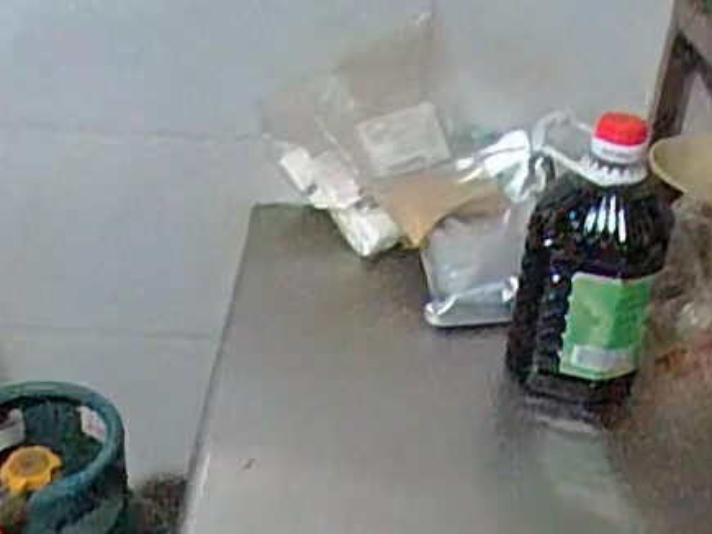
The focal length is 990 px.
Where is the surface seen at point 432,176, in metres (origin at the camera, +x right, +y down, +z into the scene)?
(0.094, -0.111, 1.208)

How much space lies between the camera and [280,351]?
1209 mm

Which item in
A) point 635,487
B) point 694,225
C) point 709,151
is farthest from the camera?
point 709,151

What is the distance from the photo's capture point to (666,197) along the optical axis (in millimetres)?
885

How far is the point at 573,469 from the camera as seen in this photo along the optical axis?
3.267 feet

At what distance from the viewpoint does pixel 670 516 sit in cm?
97.0

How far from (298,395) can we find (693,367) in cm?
49.2

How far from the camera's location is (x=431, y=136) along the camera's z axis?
1.169 metres

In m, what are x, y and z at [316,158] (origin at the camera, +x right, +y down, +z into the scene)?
(-0.048, -0.134, 1.215)

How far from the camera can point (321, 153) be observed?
3.965 feet

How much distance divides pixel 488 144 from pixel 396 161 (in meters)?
0.115

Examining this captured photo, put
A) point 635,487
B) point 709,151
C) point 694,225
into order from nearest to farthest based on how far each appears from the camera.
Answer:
1. point 694,225
2. point 635,487
3. point 709,151

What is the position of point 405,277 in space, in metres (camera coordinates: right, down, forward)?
(0.057, 0.012, 1.147)

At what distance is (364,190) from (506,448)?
34.5cm

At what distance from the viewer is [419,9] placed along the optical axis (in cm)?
107.6

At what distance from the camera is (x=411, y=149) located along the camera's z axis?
1.162m

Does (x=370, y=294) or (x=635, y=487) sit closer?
(x=635, y=487)

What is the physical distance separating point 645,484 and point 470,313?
0.245 meters

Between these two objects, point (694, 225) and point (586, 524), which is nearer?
point (694, 225)

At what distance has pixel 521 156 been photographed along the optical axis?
1.168 m

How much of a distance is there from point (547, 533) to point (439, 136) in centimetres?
46.6

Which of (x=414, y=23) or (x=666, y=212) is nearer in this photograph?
(x=666, y=212)

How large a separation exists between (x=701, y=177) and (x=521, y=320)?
11.66 inches
